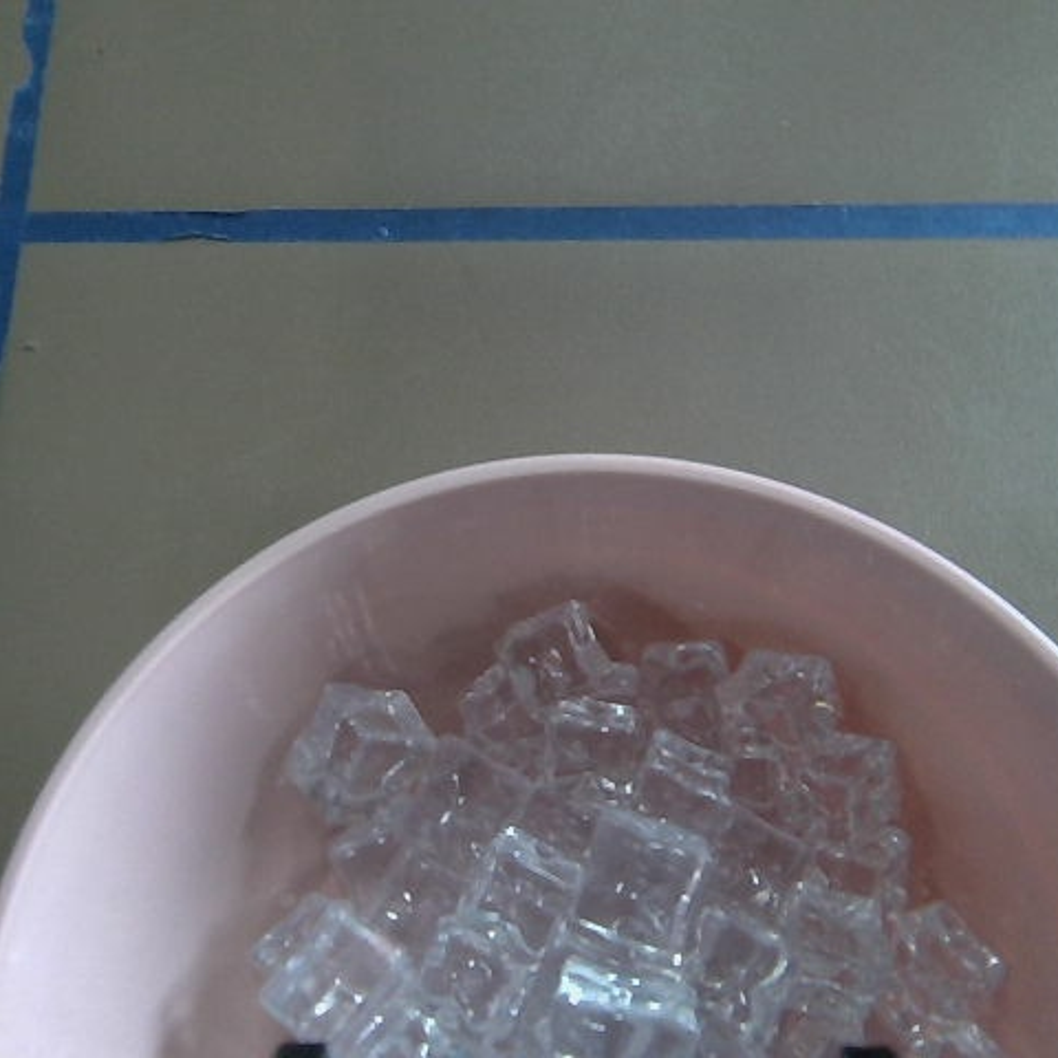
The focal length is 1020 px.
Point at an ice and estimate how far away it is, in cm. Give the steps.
Position in the image: (362, 748)
Edge pixels: (305, 795), (405, 695)
Apparent size = √((405 - 305)² + (795 - 695)²) = 141 px
Physical size ≈ 3.1 cm
Distance from the camera = focal length × physical size / apparent size = 1020 × 3.1 / 141 = 22.4 cm
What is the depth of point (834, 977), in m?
0.206
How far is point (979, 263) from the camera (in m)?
0.276
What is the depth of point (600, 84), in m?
0.295
